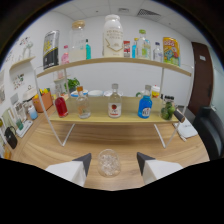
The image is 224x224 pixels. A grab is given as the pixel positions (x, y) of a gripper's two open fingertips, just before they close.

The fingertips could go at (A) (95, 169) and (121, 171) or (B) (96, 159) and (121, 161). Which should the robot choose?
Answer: B

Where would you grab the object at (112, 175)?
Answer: [[94, 165], [122, 162]]

